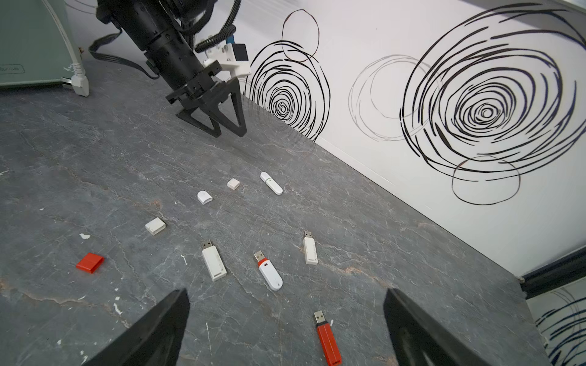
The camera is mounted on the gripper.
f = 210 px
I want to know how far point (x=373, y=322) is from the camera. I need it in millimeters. The range from the camera to point (x=373, y=322) is 287 mm.
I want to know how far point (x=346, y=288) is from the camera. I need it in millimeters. The range from the camera to point (x=346, y=288) is 310 mm.
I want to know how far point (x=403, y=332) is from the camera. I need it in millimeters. The range from the camera to point (x=403, y=332) is 82 mm.
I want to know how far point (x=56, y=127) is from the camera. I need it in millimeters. The range from the camera to point (x=56, y=127) is 343 mm.
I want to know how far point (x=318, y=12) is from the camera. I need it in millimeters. The range from the camera to point (x=318, y=12) is 530 mm.
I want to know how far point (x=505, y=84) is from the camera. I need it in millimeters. The range from the camera to point (x=505, y=84) is 410 mm.
